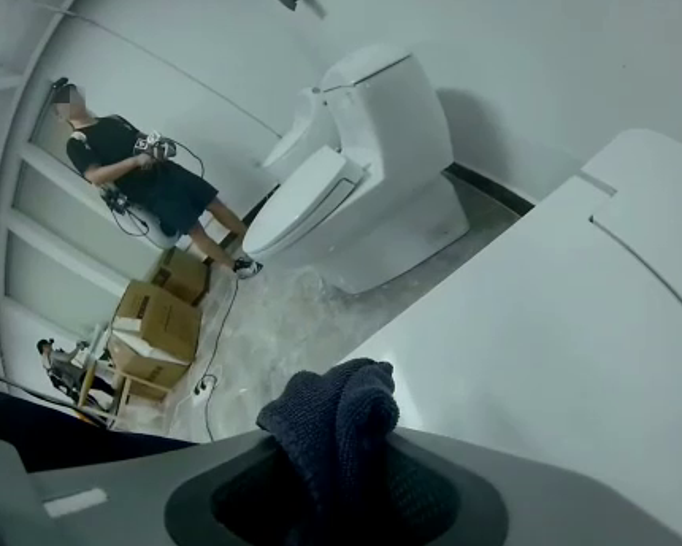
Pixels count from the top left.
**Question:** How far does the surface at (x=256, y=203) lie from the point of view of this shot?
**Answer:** approx. 2.28 m

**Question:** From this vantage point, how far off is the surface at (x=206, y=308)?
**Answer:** approx. 1.95 m

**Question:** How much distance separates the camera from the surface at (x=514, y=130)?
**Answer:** approx. 0.54 m

